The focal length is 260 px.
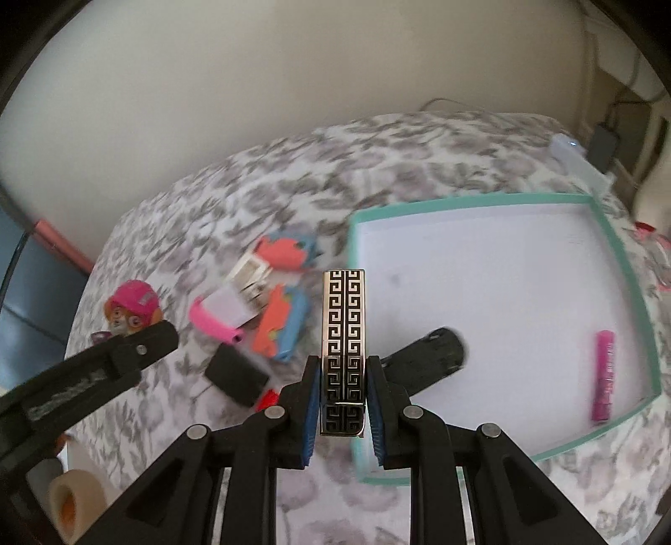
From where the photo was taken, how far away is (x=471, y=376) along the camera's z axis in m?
0.17

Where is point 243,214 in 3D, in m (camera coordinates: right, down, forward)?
(-0.140, -0.118, 0.346)

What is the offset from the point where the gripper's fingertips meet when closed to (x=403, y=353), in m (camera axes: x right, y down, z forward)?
(0.043, 0.004, 0.045)

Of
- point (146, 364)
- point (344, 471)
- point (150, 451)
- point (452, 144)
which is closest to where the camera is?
point (146, 364)

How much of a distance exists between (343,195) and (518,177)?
23.0cm

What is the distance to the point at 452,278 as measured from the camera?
0.21m

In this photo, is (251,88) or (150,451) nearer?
(150,451)

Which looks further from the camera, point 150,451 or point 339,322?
point 150,451

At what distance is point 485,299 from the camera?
0.644 feet

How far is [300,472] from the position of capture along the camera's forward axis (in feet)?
0.58

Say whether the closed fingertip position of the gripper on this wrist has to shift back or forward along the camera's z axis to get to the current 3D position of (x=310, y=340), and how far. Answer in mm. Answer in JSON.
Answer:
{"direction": "forward", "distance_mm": 102}

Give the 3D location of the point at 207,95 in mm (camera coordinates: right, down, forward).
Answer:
(-275, -414, 361)

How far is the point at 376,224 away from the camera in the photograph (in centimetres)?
25.0

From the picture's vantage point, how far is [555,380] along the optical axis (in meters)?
0.15

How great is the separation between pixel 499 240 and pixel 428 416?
0.694 ft

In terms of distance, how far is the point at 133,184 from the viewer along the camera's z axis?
0.55 meters

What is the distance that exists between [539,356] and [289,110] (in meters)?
0.55

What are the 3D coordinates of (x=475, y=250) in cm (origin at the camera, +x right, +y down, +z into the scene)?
(12.8, -4.3, 21.9)

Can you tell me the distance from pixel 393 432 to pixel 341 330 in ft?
0.18

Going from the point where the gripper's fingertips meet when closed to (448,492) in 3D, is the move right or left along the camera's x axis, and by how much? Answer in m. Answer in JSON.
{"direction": "right", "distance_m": 0.024}

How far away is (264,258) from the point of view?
267 millimetres

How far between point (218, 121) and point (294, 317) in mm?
494

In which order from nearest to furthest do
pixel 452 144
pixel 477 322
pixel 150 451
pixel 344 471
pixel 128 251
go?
1. pixel 344 471
2. pixel 477 322
3. pixel 150 451
4. pixel 452 144
5. pixel 128 251

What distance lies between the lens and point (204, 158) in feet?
1.65

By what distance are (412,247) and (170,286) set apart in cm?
34.6

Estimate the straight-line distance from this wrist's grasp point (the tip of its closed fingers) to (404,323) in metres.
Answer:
0.10

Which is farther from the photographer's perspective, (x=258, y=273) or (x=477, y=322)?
(x=258, y=273)
